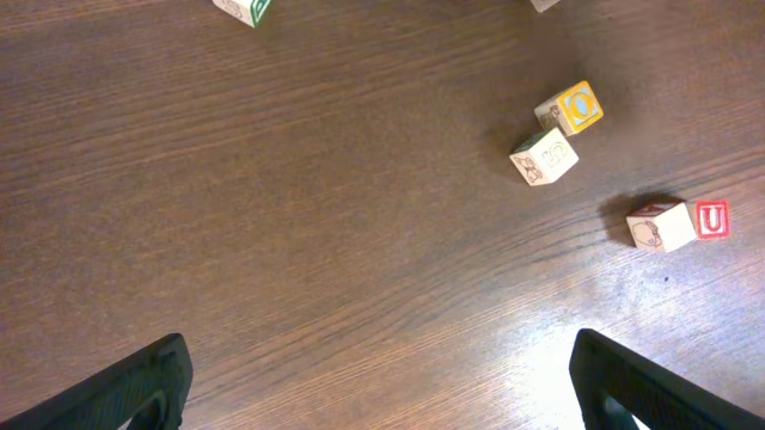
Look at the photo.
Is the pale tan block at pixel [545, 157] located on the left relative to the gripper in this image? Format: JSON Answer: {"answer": false}
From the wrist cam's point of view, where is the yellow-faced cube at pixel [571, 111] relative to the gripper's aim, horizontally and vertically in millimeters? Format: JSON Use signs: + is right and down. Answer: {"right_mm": 140, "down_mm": -15}
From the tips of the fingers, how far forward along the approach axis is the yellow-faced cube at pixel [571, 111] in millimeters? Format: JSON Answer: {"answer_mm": 221}
